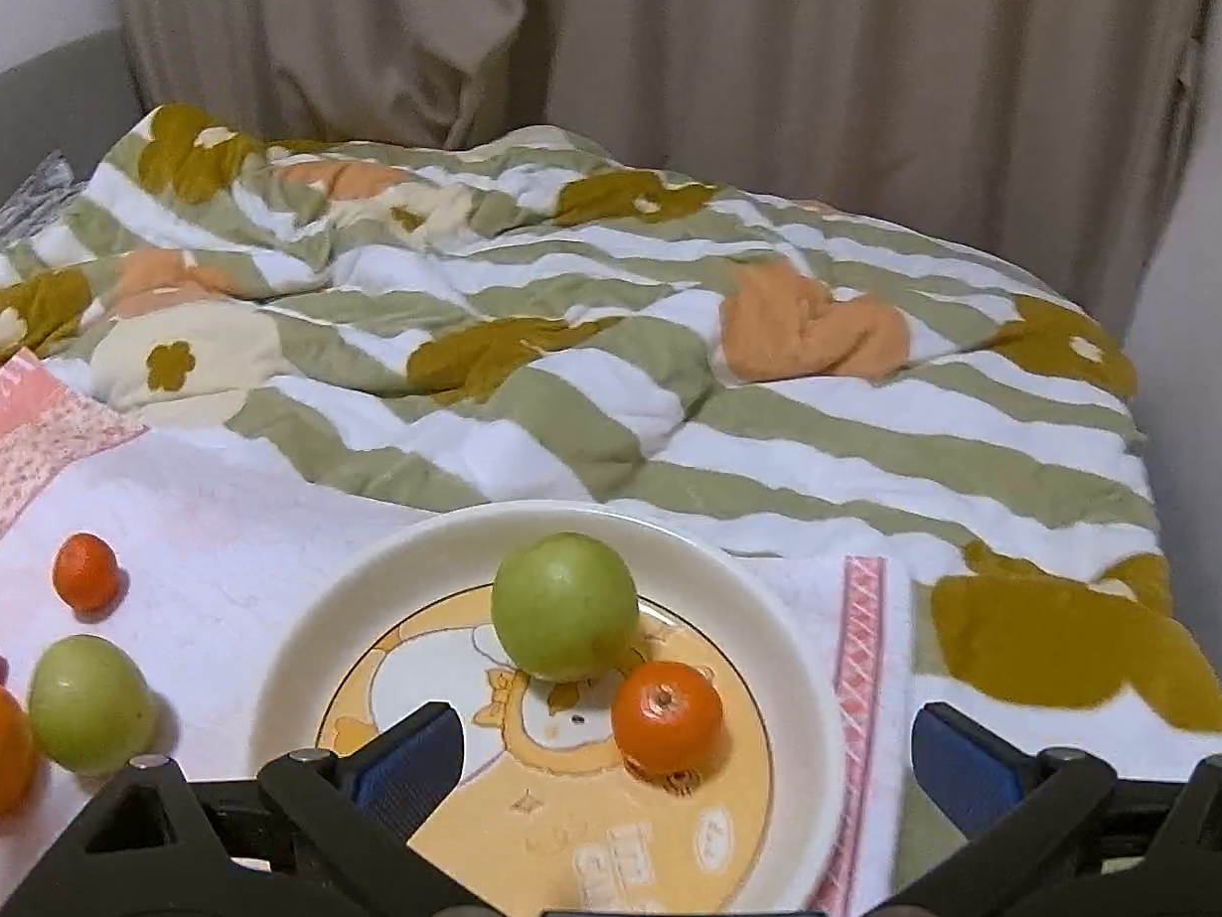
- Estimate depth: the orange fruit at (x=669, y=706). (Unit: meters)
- 0.236 m
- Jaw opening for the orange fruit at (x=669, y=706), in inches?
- 1.4 in
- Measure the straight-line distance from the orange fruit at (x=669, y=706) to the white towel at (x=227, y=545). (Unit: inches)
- 9.1 in
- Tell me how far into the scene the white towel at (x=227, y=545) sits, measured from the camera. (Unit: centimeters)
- 30.8 cm
